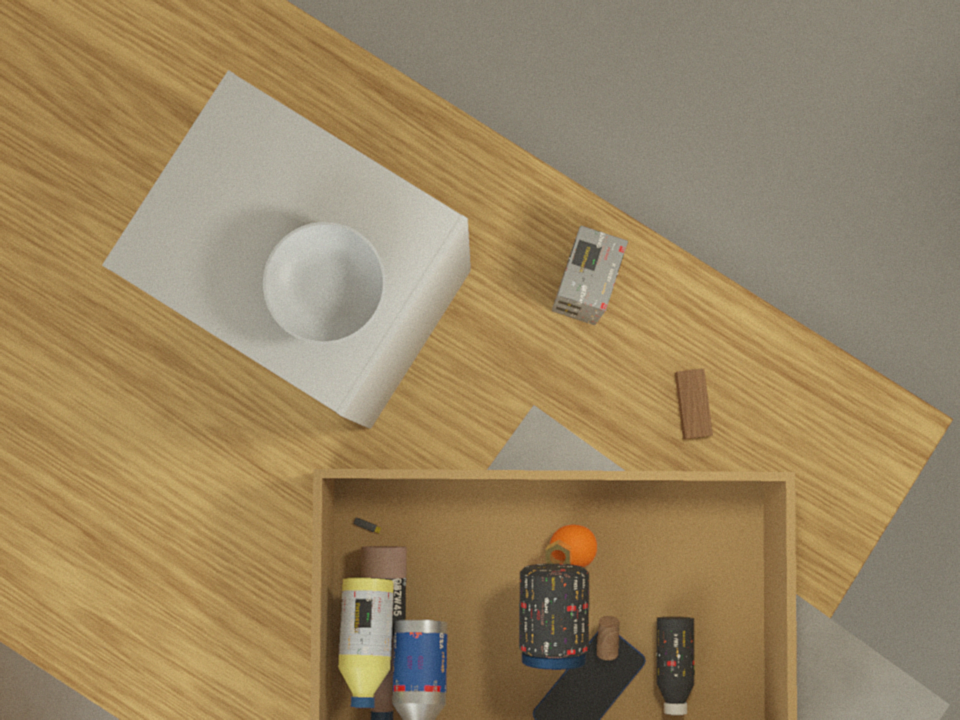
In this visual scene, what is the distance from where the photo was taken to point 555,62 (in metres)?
3.05

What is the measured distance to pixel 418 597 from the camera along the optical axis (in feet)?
7.16

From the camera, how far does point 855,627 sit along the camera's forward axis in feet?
9.74

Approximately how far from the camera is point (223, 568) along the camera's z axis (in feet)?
7.18

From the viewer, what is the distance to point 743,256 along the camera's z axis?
9.908 ft

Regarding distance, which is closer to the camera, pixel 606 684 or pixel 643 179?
pixel 606 684

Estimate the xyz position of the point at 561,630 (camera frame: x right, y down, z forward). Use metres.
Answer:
(0.102, 0.337, 2.026)

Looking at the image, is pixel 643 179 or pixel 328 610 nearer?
pixel 328 610

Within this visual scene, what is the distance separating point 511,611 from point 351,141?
0.68m

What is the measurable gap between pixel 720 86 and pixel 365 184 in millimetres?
1426

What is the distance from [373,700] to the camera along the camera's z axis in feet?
6.74

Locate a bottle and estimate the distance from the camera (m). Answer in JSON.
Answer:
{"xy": [365, 636], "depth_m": 2.046}

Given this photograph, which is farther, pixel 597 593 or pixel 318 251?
pixel 597 593

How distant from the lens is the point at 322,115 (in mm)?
2234

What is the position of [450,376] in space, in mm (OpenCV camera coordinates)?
(-40, 22, 2207)

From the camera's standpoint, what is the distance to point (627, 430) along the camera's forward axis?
2.20 metres

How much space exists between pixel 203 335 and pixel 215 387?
0.07 metres

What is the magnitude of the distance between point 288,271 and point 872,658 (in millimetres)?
977
